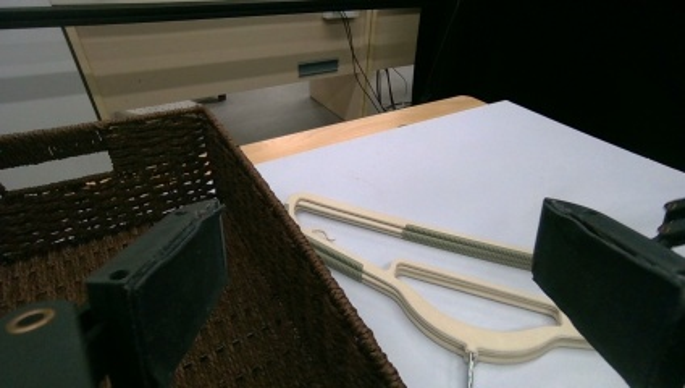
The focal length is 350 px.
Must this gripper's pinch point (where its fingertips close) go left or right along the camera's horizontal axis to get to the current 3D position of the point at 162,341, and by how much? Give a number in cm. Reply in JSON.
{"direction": "left", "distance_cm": 4.4}

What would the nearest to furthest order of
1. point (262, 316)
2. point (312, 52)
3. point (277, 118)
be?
1. point (262, 316)
2. point (312, 52)
3. point (277, 118)

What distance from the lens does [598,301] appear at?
7.5 cm

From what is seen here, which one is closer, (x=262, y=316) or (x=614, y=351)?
(x=614, y=351)

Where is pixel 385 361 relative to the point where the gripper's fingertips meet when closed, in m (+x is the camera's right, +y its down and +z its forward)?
(0.007, 0.060, 0.028)

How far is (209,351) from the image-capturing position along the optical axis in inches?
10.26

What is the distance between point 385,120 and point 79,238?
1.641 ft

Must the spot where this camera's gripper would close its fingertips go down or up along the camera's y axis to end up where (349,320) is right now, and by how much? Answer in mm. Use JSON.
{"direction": "down", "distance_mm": 49}

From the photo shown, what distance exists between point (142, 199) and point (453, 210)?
13.56 inches

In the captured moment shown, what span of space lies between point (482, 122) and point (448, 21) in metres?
1.00

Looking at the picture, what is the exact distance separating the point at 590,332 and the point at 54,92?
1.48m

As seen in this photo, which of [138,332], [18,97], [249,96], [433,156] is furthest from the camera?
[249,96]

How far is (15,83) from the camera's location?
3.452 feet

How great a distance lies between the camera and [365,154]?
518 millimetres

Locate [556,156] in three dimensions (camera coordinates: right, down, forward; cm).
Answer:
(33.0, -5.9, 54.0)

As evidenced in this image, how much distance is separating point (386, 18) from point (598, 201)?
1477 mm

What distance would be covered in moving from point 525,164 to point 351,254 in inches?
13.16

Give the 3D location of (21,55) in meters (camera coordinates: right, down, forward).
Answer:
(-0.952, -0.409, 1.033)

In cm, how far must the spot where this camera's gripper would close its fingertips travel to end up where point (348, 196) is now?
32.1

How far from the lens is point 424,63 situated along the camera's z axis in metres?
1.65

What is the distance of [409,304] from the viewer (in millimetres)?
303

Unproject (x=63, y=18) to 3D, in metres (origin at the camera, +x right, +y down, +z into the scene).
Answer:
(-0.668, -0.419, 0.833)

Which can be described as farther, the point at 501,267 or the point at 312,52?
the point at 312,52

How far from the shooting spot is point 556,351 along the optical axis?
28.0 centimetres

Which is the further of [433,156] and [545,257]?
[433,156]

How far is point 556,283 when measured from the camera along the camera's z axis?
87mm

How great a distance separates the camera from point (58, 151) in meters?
0.30
